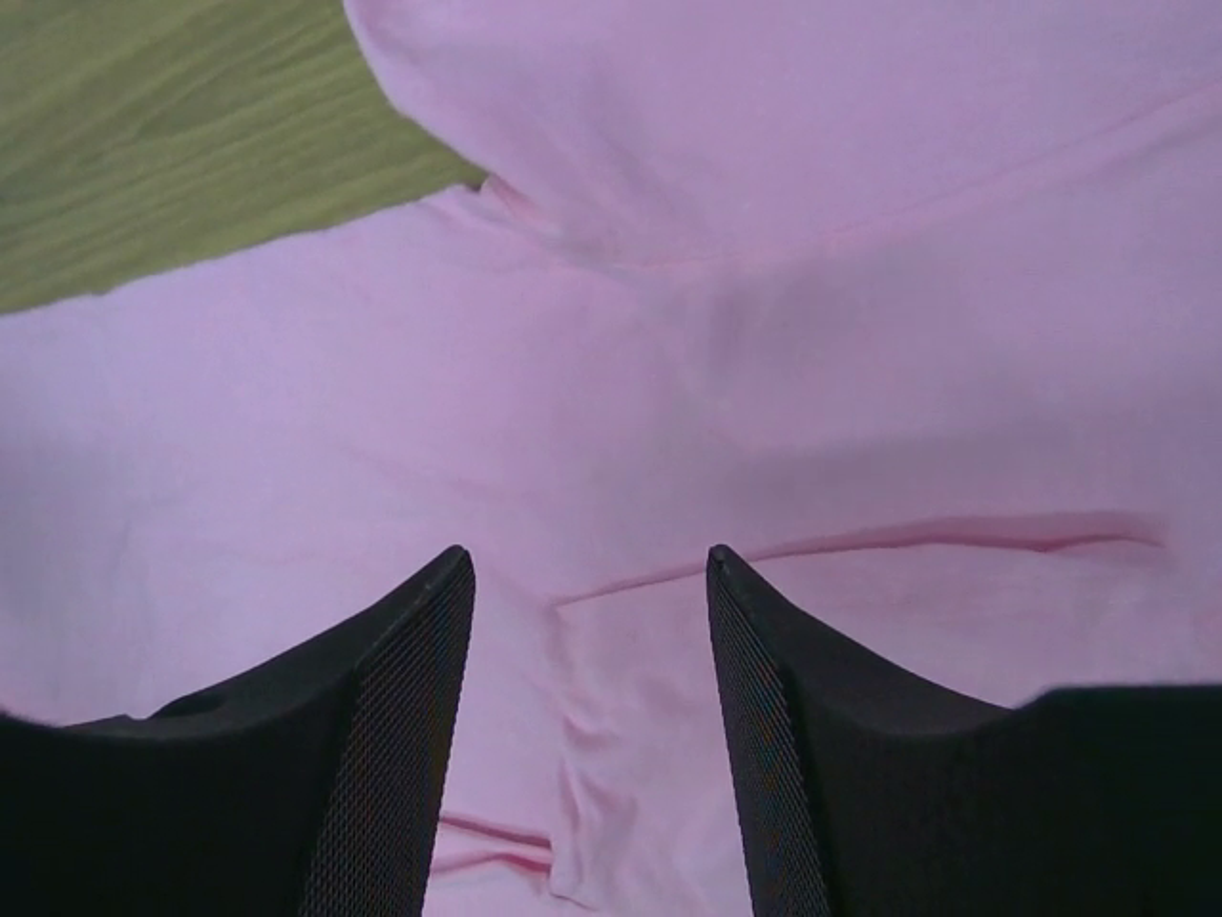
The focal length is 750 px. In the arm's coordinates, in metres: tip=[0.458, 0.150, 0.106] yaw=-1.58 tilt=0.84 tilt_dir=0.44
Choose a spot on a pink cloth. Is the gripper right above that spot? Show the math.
Pink cloth: pixel (833, 287)
Where the gripper would land: (720, 490)
Offset right in the image ~ 0.032 m
Offset up in the image ~ 0.058 m
Image right, in the arm's axes = (cos(yaw), sin(yaw)) = (cos(-1.58), sin(-1.58)) = (-0.009, -1.000)
Image up, in the arm's axes = (-sin(yaw), cos(yaw)) = (1.000, -0.009)
Move = offset right * image right + offset up * image up = 0.032 * (-0.009, -1.000) + 0.058 * (1.000, -0.009) = (0.058, -0.033) m
Goal = tip + move = (0.458, 0.150) + (0.058, -0.033) = (0.516, 0.117) m
Distance to move = sqrt(0.058**2 + (-0.033)**2) = 0.067 m
Lined up (within 0.02 m)? 0.067 >= 0.02, so no
